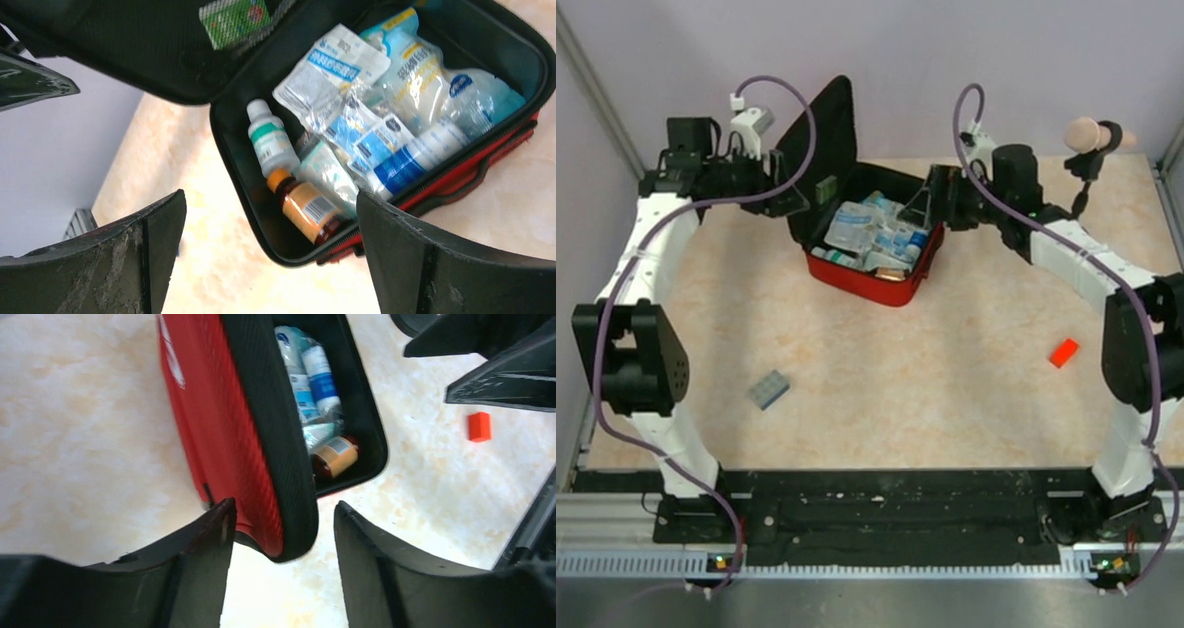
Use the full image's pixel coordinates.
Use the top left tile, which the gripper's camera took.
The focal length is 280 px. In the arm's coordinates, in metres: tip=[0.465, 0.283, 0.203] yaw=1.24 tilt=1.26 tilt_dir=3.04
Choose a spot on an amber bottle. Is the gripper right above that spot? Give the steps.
Amber bottle: at (306, 209)
Spot straight below the gripper: (373, 224)
Gap right in the image ≈ -0.049 m
Gap up in the image ≈ 0.013 m
Image right, in the arm's axes = (cos(yaw), sin(yaw)) = (cos(1.24), sin(1.24)) = (0.325, 0.946)
Image up, in the arm's axes = (-sin(yaw), cos(yaw)) = (-0.946, 0.325)
Move = gap right · image right + gap up · image up = -0.049 · (0.325, 0.946) + 0.013 · (-0.946, 0.325) = (-0.028, -0.042) m
Goal = tip + move = (0.465, 0.283) + (-0.028, -0.042) = (0.437, 0.241) m
Distance to move = √((-0.028)² + (-0.042)²) = 0.050 m
Lined up (within 0.02 m)? 0.050 ≥ 0.02, so no
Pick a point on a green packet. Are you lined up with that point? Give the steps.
Green packet: at (234, 18)
Spot straight below the gripper: (373, 224)
Gap right in the image ≈ -0.063 m
Gap up in the image ≈ 0.177 m
Image right, in the arm's axes = (cos(yaw), sin(yaw)) = (cos(1.24), sin(1.24)) = (0.325, 0.946)
Image up, in the arm's axes = (-sin(yaw), cos(yaw)) = (-0.946, 0.325)
Move = gap right · image right + gap up · image up = -0.063 · (0.325, 0.946) + 0.177 · (-0.946, 0.325) = (-0.188, -0.002) m
Goal = tip + move = (0.465, 0.283) + (-0.188, -0.002) = (0.277, 0.281) m
Distance to move = √((-0.188)² + (-0.002)²) = 0.188 m
Lined up (within 0.02 m)? 0.188 ≥ 0.02, so no
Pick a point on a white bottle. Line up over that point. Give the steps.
White bottle: at (269, 140)
Spot straight below the gripper: (373, 224)
Gap right in the image ≈ -0.094 m
Gap up in the image ≈ 0.097 m
Image right, in the arm's axes = (cos(yaw), sin(yaw)) = (cos(1.24), sin(1.24)) = (0.325, 0.946)
Image up, in the arm's axes = (-sin(yaw), cos(yaw)) = (-0.946, 0.325)
Move = gap right · image right + gap up · image up = -0.094 · (0.325, 0.946) + 0.097 · (-0.946, 0.325) = (-0.122, -0.057) m
Goal = tip + move = (0.465, 0.283) + (-0.122, -0.057) = (0.343, 0.226) m
Distance to move = √((-0.122)² + (-0.057)²) = 0.135 m
Lined up before moving (within 0.02 m)? 0.135 ≥ 0.02, so no
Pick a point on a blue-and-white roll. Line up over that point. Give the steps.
Blue-and-white roll: at (406, 161)
Spot straight below the gripper: (373, 224)
Gap right in the image ≈ 0.049 m
Gap up in the image ≈ 0.045 m
Image right, in the arm's axes = (cos(yaw), sin(yaw)) = (cos(1.24), sin(1.24)) = (0.325, 0.946)
Image up, in the arm's axes = (-sin(yaw), cos(yaw)) = (-0.946, 0.325)
Move = gap right · image right + gap up · image up = 0.049 · (0.325, 0.946) + 0.045 · (-0.946, 0.325) = (-0.027, 0.061) m
Goal = tip + move = (0.465, 0.283) + (-0.027, 0.061) = (0.438, 0.344) m
Distance to move = √((-0.027)² + 0.061²) = 0.067 m
Lined up before moving (within 0.02 m)? 0.067 ≥ 0.02, so no
